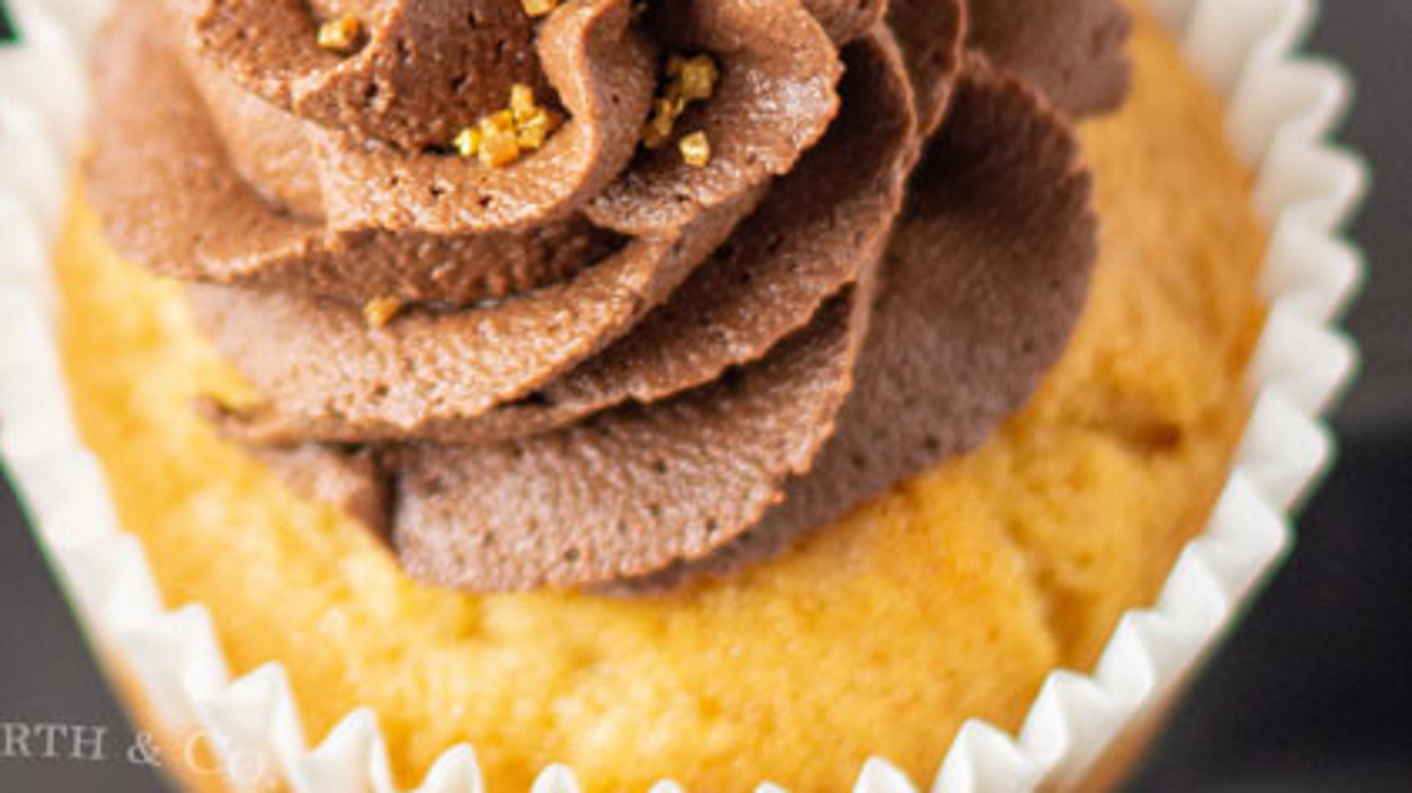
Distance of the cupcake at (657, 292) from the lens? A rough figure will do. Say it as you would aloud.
Two hundred thirty millimetres.
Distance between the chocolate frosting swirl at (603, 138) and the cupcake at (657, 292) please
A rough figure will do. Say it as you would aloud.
Nine millimetres.
